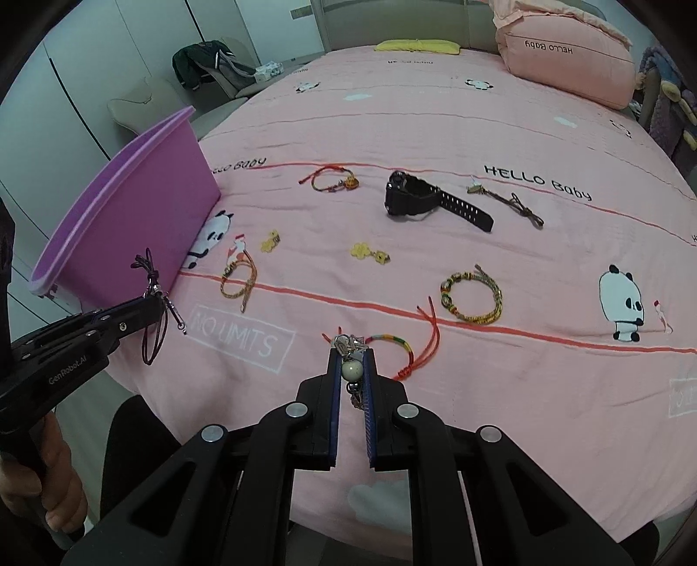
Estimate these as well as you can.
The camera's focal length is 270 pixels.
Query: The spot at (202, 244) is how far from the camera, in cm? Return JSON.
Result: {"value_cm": 36.9}
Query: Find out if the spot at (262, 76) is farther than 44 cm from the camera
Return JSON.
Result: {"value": true}
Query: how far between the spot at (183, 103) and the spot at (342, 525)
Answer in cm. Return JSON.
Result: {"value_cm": 177.1}
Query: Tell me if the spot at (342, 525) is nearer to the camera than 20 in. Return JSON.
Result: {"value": true}
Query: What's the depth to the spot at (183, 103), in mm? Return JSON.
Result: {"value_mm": 975}
